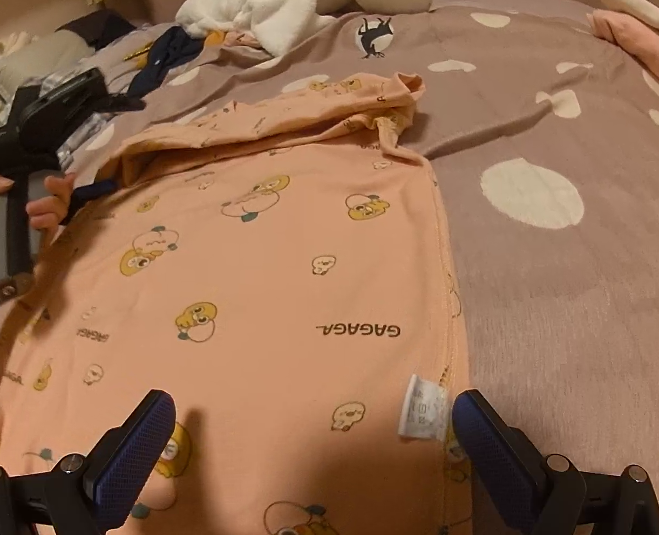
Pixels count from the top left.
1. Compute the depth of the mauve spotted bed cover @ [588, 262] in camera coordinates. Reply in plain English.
The distance from the camera to the mauve spotted bed cover @ [588, 262] is 12.3 centimetres.
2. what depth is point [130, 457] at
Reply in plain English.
Point [130, 457] appears at a camera distance of 6.7 centimetres.
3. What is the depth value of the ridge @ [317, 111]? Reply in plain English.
The scene depth at the ridge @ [317, 111] is 21.9 centimetres.
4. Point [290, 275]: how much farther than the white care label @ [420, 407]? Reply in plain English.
With the white care label @ [420, 407] set to zero depth, point [290, 275] sits at 5.7 centimetres.
